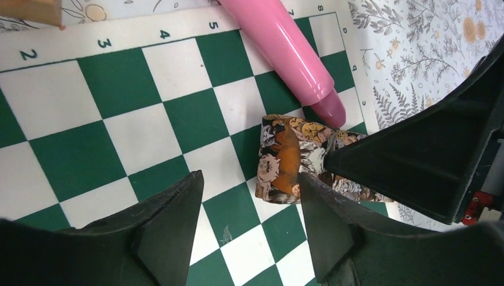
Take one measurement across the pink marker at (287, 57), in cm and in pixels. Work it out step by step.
Real size ≈ 3.1 cm
Opposite edges: (274, 68), (307, 41)
Apparent size = √((307 − 274)² + (68 − 41)²) = 43 px
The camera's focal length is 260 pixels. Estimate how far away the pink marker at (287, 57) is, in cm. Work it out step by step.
Depth = focal length × real size / apparent size = 260 × 3.1 / 43 = 18.7 cm
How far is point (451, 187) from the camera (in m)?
0.139
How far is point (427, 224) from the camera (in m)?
0.324
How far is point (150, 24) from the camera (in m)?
0.165
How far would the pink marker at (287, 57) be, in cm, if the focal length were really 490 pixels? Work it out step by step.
Depth = focal length × real size / apparent size = 490 × 3.1 / 43 = 35.3 cm
